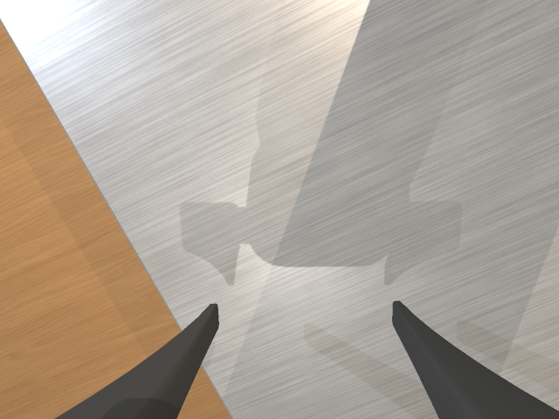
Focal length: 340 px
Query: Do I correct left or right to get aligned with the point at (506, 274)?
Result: With respect to the fingers, the point at (506, 274) is located on the right.
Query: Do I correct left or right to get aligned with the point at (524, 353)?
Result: With respect to the fingers, the point at (524, 353) is located on the right.
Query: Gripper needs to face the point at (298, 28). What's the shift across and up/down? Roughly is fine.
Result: In its own frame, the gripper should go toward the point at (298, 28) by 0 centimeters left and 12 centimeters up.
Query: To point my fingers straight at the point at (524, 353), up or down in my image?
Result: For pointing at the point at (524, 353), the required shift in the wrist image is down.
